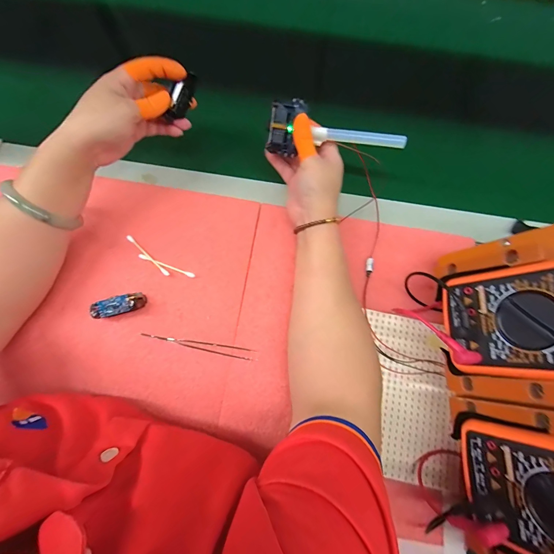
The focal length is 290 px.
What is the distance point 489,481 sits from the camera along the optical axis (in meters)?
0.234

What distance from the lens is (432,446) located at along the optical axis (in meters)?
0.310

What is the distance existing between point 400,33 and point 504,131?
0.225 meters

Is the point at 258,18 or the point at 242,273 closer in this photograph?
the point at 242,273

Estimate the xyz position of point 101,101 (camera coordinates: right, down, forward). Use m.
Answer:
(-0.166, -0.166, 0.277)

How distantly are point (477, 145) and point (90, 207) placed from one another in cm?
55.3

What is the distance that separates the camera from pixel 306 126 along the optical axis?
0.300 metres

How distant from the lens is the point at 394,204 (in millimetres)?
372

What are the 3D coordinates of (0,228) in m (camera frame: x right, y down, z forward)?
(-0.263, -0.046, 0.279)

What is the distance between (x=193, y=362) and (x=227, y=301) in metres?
0.077

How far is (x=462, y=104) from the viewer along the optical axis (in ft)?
1.435

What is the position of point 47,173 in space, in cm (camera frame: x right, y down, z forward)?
(-22.1, -9.9, 28.2)

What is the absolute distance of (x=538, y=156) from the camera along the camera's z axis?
431 mm

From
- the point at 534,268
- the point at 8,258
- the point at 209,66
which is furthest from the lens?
the point at 209,66

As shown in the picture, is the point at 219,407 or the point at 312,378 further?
the point at 219,407

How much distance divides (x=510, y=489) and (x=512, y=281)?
158 mm

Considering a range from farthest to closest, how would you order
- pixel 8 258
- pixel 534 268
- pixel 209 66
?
pixel 209 66
pixel 8 258
pixel 534 268

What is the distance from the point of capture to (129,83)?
286mm

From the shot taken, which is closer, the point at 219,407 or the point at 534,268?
the point at 534,268

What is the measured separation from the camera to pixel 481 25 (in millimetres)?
461

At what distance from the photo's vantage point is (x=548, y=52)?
46.5 cm

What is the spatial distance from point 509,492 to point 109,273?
429 mm

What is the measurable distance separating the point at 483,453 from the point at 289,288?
0.748ft
